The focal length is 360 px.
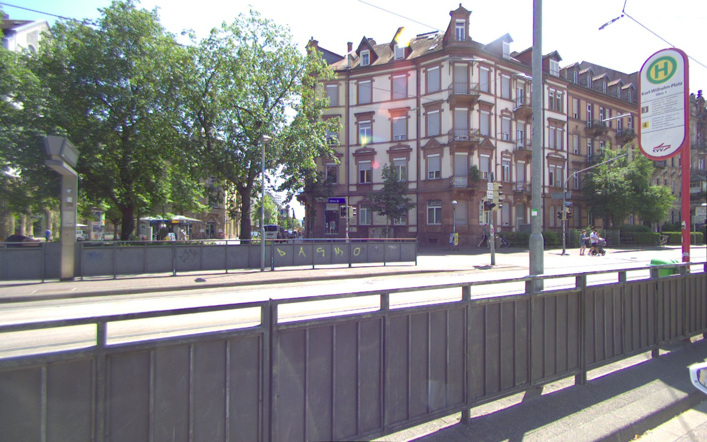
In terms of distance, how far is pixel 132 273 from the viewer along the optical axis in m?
10.1

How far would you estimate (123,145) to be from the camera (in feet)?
56.3

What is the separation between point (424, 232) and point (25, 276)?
86.6ft

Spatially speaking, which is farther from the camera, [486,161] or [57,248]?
[486,161]

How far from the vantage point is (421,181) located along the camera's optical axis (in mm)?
31513

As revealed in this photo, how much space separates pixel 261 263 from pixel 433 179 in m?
22.2

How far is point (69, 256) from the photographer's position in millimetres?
9197

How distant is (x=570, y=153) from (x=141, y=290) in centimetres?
4087

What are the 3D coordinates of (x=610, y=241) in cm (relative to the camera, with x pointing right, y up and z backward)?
(2282, -153, -3249)

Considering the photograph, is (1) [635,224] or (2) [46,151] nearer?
(2) [46,151]

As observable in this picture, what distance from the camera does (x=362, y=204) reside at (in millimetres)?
34509

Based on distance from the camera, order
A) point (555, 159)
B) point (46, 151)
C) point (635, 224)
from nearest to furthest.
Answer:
point (46, 151), point (555, 159), point (635, 224)

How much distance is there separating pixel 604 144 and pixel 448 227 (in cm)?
1915

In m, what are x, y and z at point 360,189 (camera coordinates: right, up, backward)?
(0.41, 3.09, -33.82)

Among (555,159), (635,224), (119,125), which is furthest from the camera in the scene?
(635,224)

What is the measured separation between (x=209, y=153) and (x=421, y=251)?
13.7 metres

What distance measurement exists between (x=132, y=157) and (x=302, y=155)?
8557 millimetres

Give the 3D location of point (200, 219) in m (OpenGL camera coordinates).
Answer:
(-25.20, 0.64, -58.55)

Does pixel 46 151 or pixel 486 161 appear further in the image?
pixel 486 161

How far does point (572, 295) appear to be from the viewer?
26.3 ft

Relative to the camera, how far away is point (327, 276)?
10.6 meters

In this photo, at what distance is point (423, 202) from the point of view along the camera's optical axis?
3147 cm

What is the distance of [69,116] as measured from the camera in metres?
16.4
